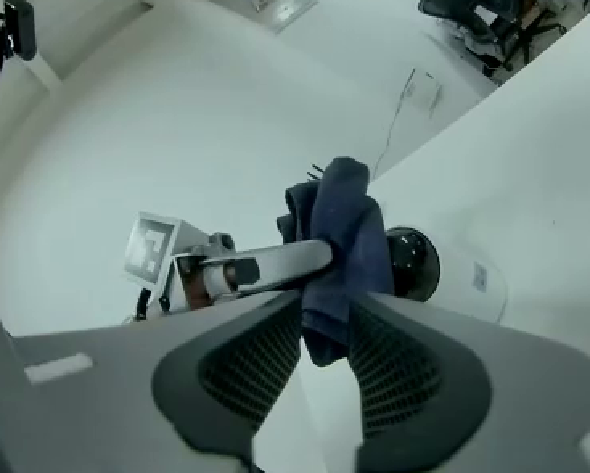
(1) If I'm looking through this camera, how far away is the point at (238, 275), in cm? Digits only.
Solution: 19.3
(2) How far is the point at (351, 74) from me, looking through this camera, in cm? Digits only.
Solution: 106.1
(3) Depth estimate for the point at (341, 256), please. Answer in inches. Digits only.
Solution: 7.2
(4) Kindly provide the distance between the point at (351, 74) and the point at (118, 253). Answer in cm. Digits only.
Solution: 147.3
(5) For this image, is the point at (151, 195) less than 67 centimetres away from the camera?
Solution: Nope
